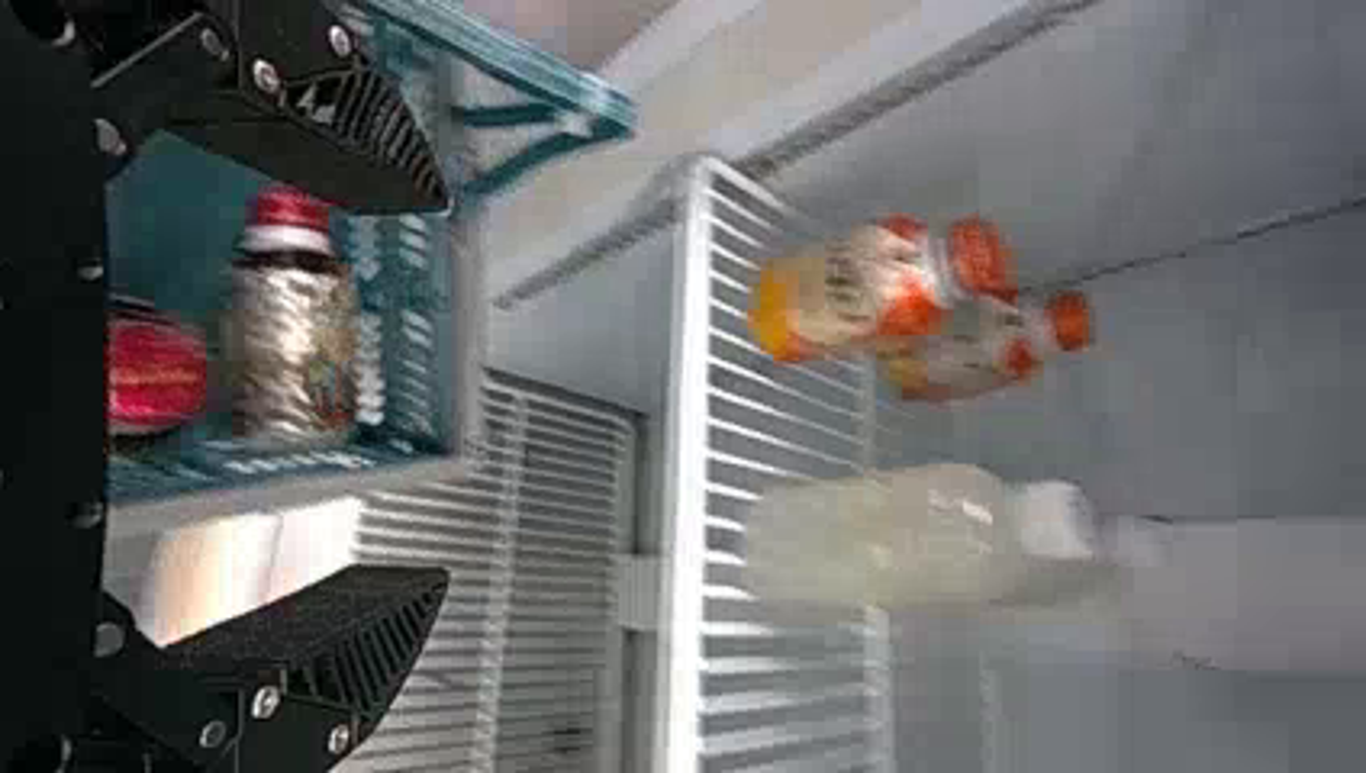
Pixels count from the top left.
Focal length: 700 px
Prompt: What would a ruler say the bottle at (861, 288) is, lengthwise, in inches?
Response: 5.3

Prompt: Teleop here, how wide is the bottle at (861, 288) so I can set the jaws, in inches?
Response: 2.2

